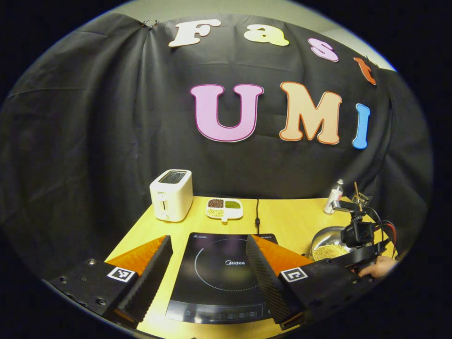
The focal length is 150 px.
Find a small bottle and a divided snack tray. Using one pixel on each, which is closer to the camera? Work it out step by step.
Small bottle: pixel (335, 194), depth ≈ 48.4 cm
Divided snack tray: pixel (222, 207), depth ≈ 61.4 cm
Depths: 48.4 < 61.4
Answer: small bottle
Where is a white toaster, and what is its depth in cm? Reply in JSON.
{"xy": [170, 187], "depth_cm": 49.3}
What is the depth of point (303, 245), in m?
0.377
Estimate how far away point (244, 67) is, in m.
0.506
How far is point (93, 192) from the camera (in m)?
0.542
